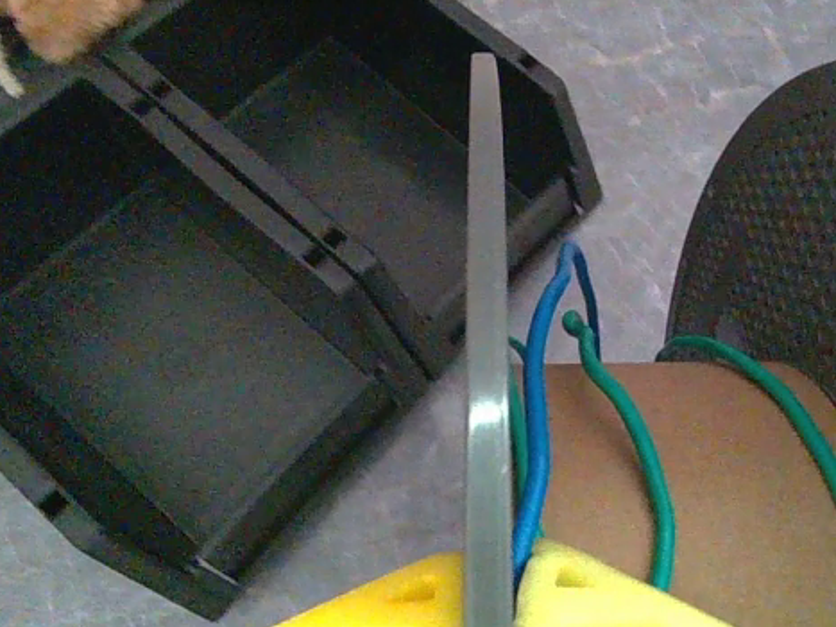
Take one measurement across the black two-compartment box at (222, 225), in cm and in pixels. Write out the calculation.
Real size ≈ 17.9 cm
Edges: (61, 78), (413, 400)
Size in the image = √((413 - 61)² + (400 - 78)²) = 477 px
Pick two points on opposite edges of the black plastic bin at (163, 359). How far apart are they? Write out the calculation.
Real size ≈ 11.9 cm
Edges: (2, 470), (253, 194)
Size in the image = √((253 - 2)² + (470 - 194)²) = 373 px
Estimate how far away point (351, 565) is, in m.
0.294
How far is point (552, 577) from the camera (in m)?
0.081
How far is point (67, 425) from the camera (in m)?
0.290
